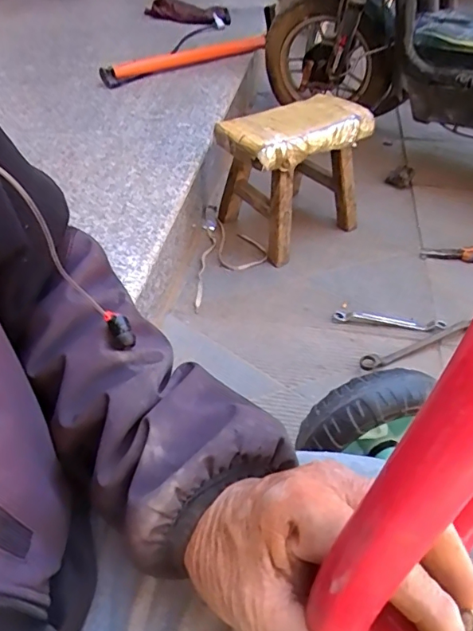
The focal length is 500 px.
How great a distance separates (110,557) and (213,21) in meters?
1.645

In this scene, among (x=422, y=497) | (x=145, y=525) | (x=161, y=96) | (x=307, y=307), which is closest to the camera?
(x=422, y=497)

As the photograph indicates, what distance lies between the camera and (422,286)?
0.983m

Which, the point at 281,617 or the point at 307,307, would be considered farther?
the point at 307,307

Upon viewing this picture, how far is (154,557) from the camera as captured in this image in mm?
246

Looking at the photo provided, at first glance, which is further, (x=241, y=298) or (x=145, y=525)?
(x=241, y=298)

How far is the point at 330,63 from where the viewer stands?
129.2 centimetres

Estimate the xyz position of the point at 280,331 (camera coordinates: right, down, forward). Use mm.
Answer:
(79, 28, 899)

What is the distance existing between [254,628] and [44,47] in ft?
5.605

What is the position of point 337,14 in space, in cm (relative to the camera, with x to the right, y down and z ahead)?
(23.6, -70.4, 117.5)

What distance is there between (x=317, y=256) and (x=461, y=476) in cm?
94.8

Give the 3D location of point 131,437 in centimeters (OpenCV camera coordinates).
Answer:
(-5.5, 6.5, 26.5)

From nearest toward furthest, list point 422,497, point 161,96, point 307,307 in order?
point 422,497
point 307,307
point 161,96

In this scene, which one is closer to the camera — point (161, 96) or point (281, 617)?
point (281, 617)

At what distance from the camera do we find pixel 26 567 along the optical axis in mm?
237

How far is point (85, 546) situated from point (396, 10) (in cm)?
123.8

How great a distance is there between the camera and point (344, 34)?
1168 mm

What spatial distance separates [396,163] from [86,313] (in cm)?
117.8

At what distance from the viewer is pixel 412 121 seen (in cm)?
126.3

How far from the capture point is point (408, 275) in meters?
1.011

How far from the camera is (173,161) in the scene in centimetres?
100.1

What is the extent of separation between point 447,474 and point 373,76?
135.0 cm

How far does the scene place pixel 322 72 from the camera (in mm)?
1337
